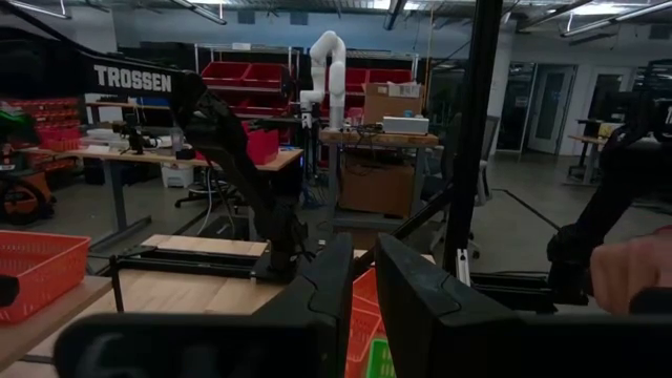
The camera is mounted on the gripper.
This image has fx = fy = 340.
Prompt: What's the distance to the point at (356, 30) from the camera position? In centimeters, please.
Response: 526.3 centimeters.

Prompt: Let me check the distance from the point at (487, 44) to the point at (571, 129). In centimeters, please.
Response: 666.1 centimeters.

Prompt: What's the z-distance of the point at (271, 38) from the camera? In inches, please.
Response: 207.1 inches.

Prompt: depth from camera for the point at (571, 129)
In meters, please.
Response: 5.962 meters.

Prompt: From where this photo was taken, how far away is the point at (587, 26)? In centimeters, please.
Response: 547.7 centimeters.

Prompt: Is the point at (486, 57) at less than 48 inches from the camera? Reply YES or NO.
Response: YES.

